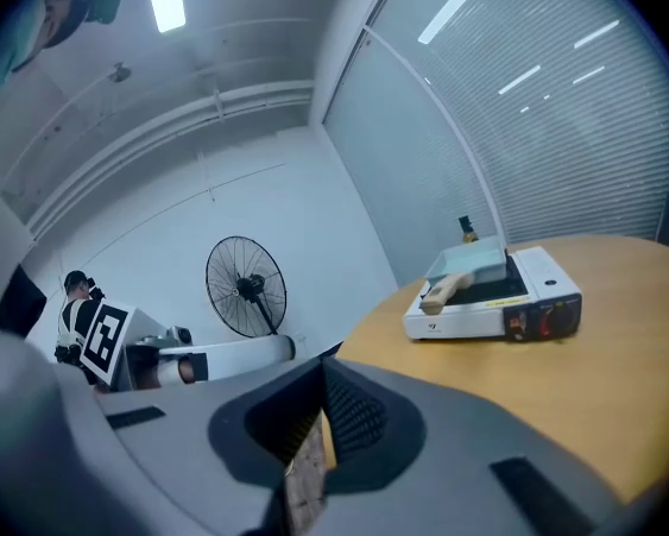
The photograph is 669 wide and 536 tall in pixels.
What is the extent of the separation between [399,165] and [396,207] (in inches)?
13.55

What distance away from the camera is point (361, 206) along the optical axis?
5.964 ft

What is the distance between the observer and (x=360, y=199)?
5.982 feet

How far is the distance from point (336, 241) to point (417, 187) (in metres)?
0.96

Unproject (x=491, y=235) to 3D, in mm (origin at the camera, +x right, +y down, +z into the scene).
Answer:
(891, -181, 836)

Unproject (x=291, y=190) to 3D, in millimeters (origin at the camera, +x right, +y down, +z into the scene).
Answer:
(-460, -843, 1831)

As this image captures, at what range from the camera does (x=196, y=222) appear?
153.1cm

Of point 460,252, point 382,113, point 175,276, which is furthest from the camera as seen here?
point 175,276

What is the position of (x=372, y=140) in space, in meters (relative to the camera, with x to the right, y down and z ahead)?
(0.324, -1.051, 1.297)

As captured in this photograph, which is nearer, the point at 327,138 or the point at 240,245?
the point at 240,245

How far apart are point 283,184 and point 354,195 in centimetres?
78.5

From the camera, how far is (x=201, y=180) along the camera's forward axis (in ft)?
5.16

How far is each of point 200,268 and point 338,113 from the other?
205.6 centimetres

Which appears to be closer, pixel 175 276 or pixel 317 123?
pixel 175 276

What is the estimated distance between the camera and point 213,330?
1.50 meters

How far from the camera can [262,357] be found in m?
0.10

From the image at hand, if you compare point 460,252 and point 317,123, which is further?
point 317,123

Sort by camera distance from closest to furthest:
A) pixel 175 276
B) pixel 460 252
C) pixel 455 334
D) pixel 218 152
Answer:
pixel 455 334
pixel 460 252
pixel 175 276
pixel 218 152

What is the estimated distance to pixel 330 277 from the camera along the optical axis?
1.82 m

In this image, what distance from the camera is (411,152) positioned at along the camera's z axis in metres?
1.06

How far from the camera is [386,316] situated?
0.58m

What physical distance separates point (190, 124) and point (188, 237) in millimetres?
1172

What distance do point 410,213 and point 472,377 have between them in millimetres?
1309
